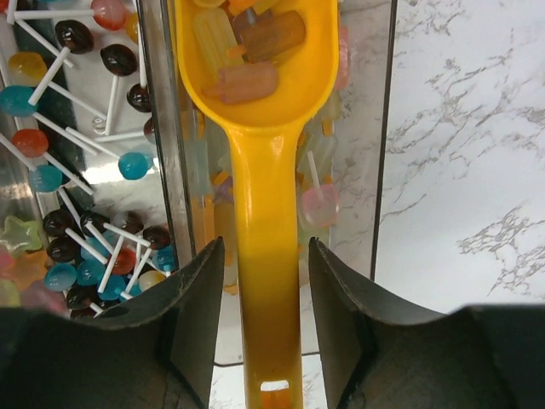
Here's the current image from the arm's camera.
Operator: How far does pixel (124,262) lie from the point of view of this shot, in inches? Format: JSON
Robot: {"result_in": 7.0}
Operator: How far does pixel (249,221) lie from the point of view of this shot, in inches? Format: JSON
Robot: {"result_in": 4.9}
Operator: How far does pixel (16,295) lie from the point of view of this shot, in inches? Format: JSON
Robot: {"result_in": 6.9}
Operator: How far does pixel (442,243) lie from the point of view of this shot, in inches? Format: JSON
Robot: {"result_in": 8.7}
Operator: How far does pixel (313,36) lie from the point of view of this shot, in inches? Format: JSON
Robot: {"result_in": 5.1}
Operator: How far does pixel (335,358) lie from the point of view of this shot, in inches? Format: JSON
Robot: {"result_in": 3.7}
